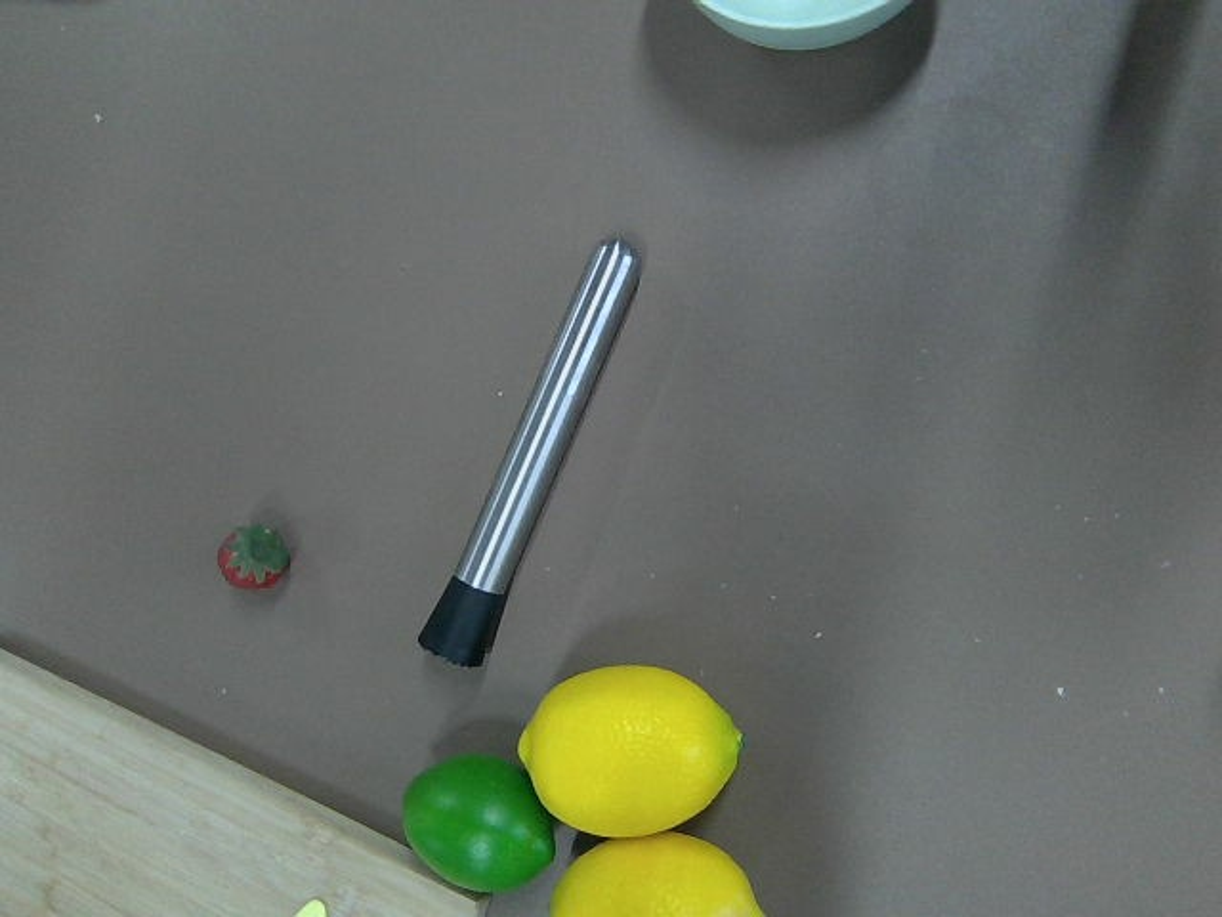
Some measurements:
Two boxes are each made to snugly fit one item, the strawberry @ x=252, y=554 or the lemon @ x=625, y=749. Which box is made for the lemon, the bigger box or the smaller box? The bigger box.
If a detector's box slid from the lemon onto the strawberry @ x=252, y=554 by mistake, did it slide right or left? Left.
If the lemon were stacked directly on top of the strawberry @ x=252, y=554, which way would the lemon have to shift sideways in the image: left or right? Left.
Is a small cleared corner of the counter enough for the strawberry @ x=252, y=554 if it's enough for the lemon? Yes.
